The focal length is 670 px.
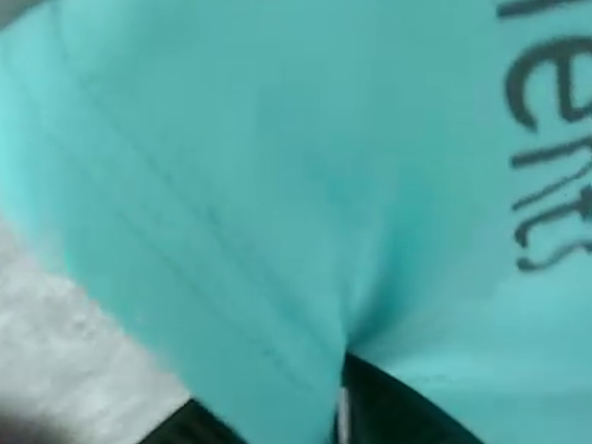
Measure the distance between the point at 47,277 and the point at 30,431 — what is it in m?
0.039

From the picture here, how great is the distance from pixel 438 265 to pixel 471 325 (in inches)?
0.59

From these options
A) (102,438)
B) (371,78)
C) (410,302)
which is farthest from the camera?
(102,438)

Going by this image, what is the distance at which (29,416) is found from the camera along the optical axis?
0.131 m

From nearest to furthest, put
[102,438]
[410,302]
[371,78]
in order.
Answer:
[371,78] < [410,302] < [102,438]

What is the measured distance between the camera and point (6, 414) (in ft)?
0.428

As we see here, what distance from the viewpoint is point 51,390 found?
0.128 metres

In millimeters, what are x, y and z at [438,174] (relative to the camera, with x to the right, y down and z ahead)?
(22, -7, 102)

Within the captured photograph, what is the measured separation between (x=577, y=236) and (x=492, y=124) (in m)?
0.026

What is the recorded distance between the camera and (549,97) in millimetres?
95

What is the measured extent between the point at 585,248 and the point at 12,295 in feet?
0.311

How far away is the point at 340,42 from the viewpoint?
9.1 cm

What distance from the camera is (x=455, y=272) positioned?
4.36 inches

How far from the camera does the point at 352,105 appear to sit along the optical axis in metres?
0.096

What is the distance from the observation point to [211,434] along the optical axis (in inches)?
4.08

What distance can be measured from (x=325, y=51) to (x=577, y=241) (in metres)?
0.052

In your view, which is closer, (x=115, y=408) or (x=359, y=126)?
(x=359, y=126)

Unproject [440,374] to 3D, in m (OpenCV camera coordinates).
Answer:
(0.027, 0.029, 0.124)

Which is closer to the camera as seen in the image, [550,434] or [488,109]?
[488,109]

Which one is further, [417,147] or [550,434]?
[550,434]

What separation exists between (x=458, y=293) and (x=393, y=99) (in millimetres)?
37

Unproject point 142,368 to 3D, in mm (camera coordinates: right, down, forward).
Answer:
(-28, 27, 125)

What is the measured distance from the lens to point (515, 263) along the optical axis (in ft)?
0.361
